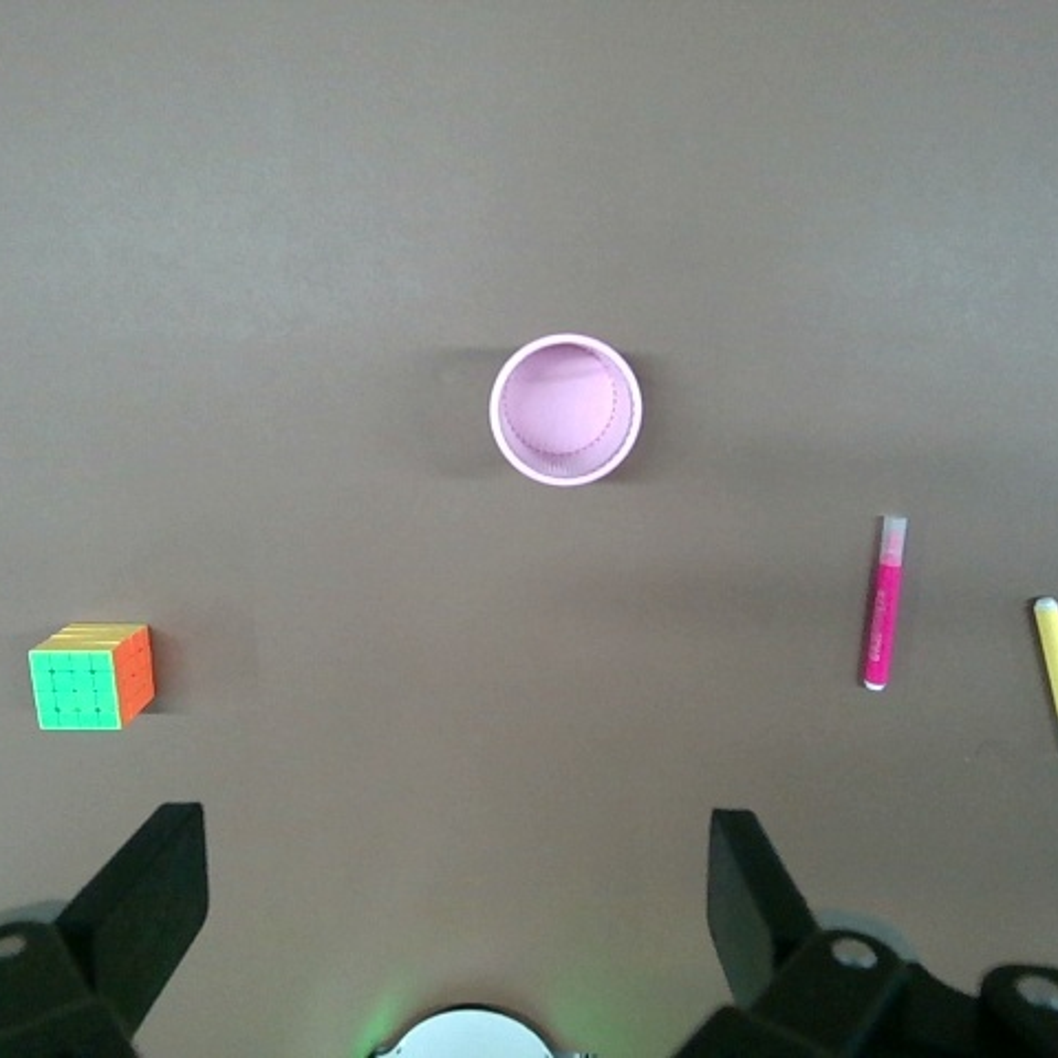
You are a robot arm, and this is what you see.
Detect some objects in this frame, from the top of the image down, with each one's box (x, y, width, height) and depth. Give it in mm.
pink cup: [489, 333, 152, 154], 593 mm
pink marker: [864, 516, 44, 174], 616 mm
rubik's cube: [29, 624, 125, 106], 588 mm

